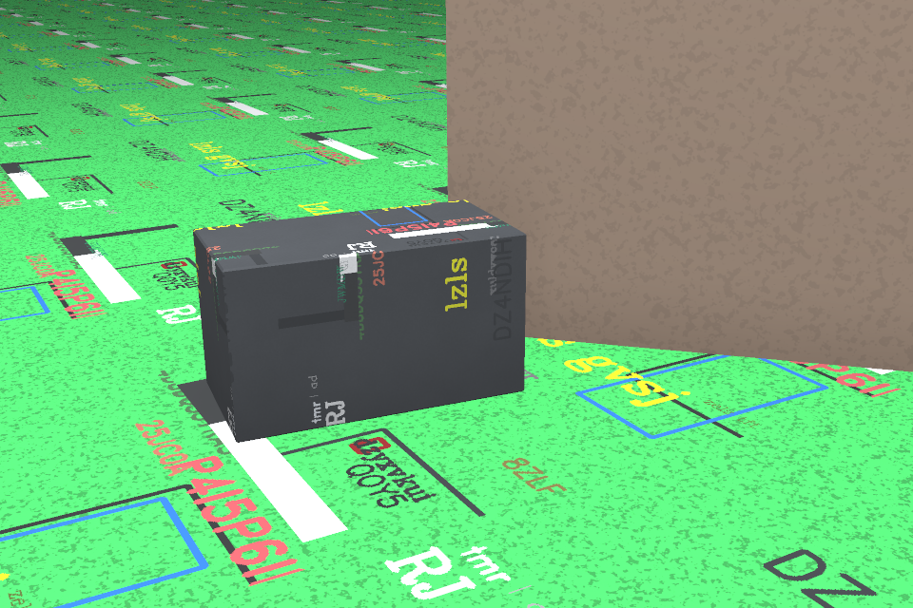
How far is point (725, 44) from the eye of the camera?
461mm

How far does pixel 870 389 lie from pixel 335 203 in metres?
0.434

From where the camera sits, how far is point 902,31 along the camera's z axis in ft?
1.447

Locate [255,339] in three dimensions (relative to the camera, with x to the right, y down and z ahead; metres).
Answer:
(-0.077, 0.014, 0.412)

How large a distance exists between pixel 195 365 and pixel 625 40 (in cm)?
24.5

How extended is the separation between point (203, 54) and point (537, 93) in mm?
1365

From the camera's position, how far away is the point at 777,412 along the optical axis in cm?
44.5

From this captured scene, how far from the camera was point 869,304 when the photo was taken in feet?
1.576

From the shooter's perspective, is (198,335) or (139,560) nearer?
(139,560)

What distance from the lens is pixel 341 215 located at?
0.473 m

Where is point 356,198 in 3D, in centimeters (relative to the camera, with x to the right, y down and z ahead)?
(-7.5, -8.0, 80.6)

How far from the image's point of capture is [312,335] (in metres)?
0.420

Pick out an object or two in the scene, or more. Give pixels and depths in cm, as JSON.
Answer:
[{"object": "box", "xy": [359, 314], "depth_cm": 42.6}]

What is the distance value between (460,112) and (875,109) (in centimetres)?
18.2

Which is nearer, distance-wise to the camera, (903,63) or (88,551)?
(88,551)

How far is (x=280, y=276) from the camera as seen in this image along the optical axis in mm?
408

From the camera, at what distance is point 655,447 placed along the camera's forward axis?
1.366 feet

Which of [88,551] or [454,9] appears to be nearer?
[88,551]
